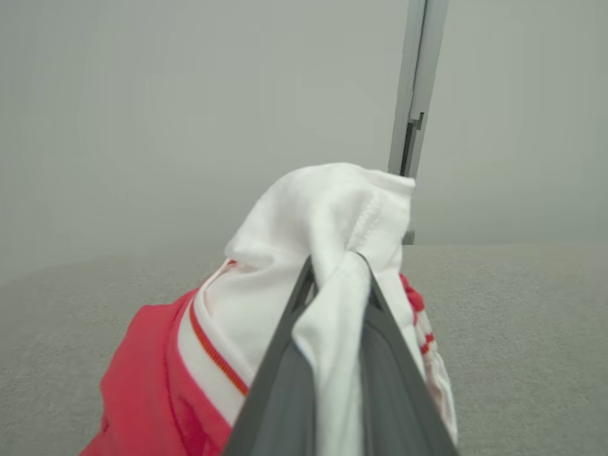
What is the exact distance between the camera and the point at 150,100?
2.074 feet

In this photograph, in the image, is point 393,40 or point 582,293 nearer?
point 582,293

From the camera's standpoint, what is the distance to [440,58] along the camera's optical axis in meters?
0.60

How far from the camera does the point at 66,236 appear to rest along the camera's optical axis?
0.75 m

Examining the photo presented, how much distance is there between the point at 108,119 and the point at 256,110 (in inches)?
10.90

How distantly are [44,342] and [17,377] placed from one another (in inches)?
1.51

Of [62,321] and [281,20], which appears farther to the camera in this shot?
[281,20]

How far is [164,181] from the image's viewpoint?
0.70m

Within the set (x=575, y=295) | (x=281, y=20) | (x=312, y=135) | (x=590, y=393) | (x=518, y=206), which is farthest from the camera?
(x=518, y=206)

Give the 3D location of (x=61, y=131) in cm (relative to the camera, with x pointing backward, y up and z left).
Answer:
(-65.3, 18.2, 45.7)

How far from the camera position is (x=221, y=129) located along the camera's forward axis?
25.87 inches

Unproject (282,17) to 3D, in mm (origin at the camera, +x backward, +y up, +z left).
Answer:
(-571, 366, 37)

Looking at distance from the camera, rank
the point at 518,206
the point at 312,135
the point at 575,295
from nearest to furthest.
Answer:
the point at 575,295
the point at 312,135
the point at 518,206

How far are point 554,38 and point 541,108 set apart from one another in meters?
0.13

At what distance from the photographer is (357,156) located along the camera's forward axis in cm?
68.4

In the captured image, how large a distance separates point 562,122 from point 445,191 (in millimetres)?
293

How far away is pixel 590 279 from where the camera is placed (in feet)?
1.14

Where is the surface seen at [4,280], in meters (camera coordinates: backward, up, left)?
(-0.799, -0.123, 0.696)

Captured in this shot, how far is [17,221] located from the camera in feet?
2.41

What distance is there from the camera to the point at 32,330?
0.31 m

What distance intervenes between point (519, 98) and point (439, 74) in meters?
0.19

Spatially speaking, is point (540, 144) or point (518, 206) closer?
point (540, 144)

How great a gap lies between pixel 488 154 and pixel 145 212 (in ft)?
2.51
